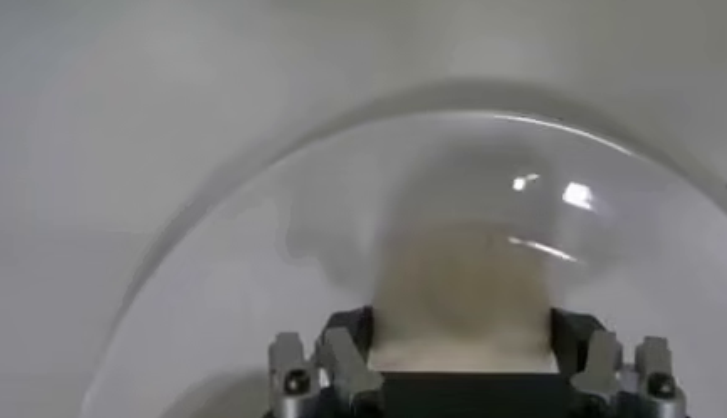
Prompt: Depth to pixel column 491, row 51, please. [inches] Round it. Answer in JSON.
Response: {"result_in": 10}

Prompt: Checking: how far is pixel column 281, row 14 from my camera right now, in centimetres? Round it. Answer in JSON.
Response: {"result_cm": 27}

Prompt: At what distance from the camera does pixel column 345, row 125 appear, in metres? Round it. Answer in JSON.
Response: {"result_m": 0.26}

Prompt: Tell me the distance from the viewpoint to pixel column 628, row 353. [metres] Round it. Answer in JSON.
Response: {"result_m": 0.24}

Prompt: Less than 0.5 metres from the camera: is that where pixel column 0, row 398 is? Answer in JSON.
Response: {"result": true}

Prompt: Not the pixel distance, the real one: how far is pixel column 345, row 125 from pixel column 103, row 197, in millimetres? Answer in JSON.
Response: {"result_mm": 114}

